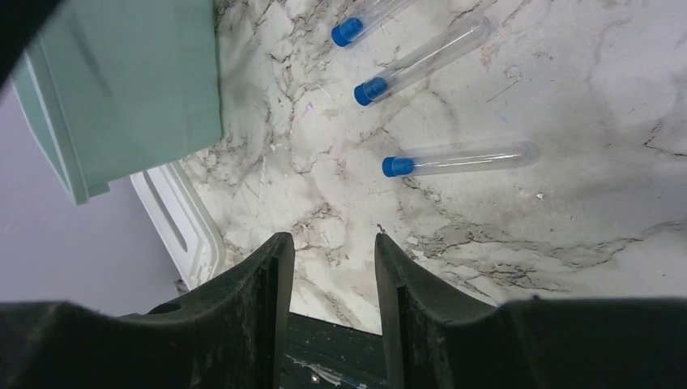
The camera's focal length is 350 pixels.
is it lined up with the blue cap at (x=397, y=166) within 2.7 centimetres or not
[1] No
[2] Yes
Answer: 1
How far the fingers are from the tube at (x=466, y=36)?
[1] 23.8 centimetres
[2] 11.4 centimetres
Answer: 2
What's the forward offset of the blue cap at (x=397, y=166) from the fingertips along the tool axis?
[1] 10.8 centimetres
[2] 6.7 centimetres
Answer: 2
